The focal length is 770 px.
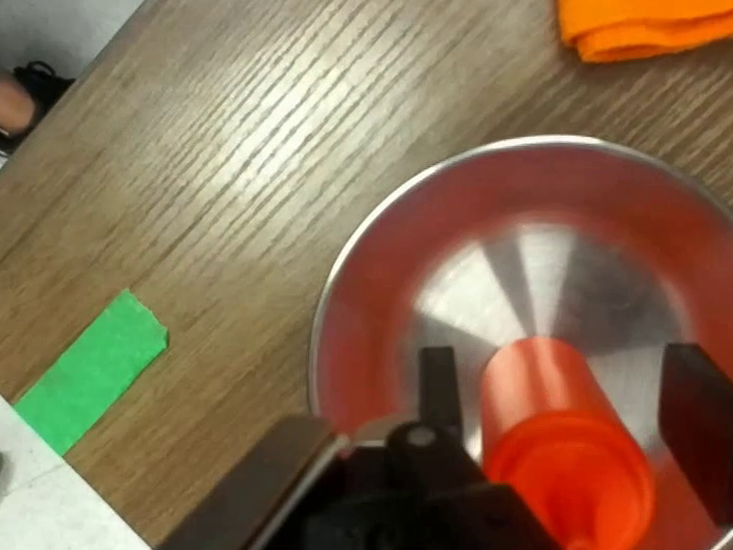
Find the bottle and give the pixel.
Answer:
(543, 391)

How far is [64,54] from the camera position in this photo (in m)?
0.972

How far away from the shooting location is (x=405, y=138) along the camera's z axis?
24.5cm

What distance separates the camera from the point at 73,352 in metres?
0.273

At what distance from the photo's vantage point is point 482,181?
8.86 inches

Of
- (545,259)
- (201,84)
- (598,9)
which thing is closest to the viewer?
(598,9)

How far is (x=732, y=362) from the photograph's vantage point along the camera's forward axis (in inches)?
8.61

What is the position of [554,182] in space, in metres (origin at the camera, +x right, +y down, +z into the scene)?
(0.055, -0.027, 0.223)

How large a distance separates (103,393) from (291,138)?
10.9cm

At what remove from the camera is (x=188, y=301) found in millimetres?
264

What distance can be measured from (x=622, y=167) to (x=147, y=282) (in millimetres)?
157

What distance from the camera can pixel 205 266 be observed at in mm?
262

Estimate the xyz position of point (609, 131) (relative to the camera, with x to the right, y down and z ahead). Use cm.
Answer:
(7.4, -4.4, 23.3)

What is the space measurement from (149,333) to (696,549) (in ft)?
0.616

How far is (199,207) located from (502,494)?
0.603ft

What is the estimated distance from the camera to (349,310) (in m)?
0.235

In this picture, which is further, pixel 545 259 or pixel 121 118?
pixel 121 118

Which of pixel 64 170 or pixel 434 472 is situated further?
pixel 64 170
